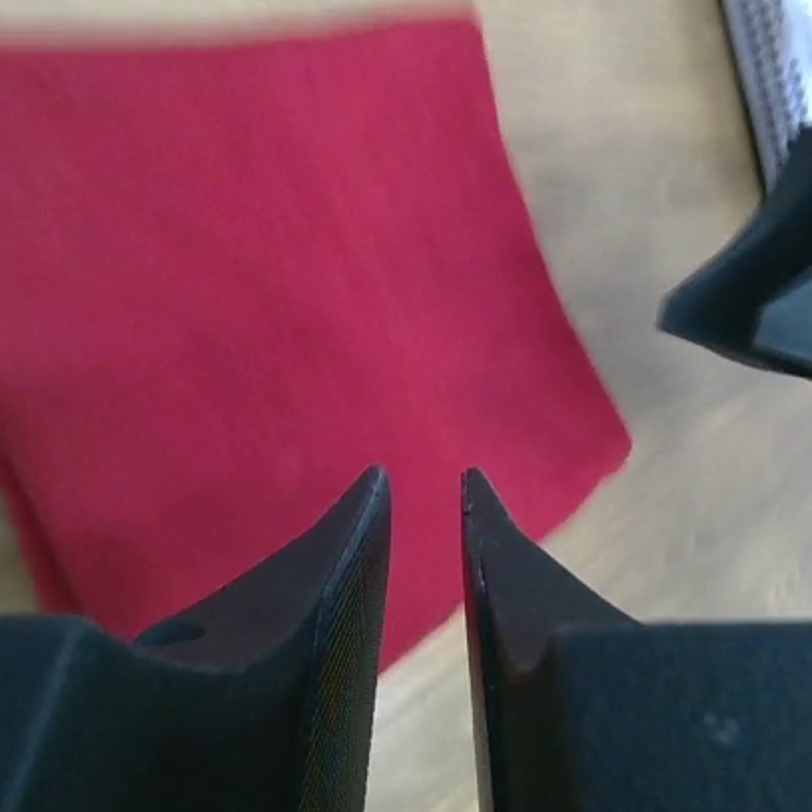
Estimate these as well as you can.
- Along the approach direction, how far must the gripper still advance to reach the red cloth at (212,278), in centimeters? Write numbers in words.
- ten centimetres
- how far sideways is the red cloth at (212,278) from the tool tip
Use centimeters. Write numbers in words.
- left seven centimetres
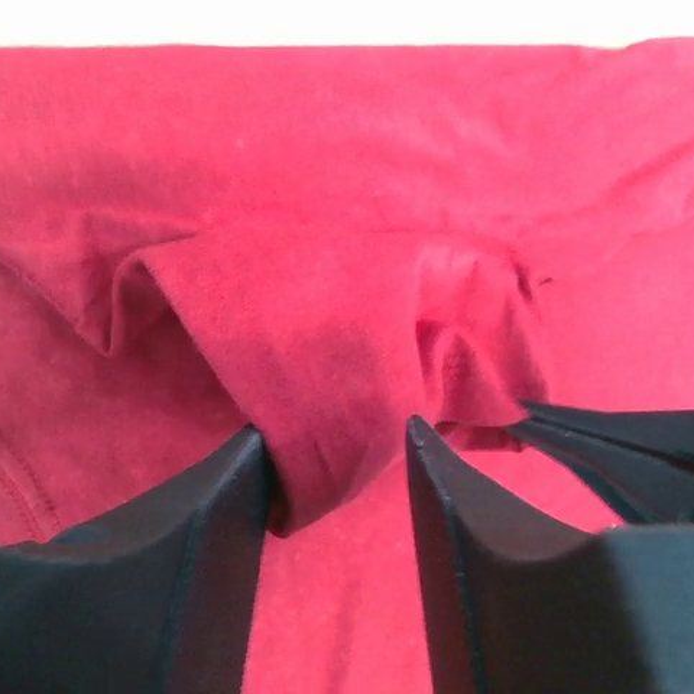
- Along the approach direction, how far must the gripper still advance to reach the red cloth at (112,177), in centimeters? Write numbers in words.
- eight centimetres
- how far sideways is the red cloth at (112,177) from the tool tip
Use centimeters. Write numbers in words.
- left seven centimetres
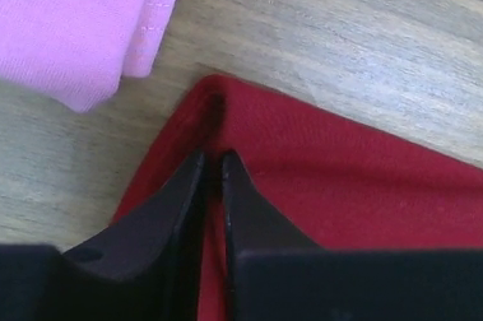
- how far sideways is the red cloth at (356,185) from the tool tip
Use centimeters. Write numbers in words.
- right five centimetres
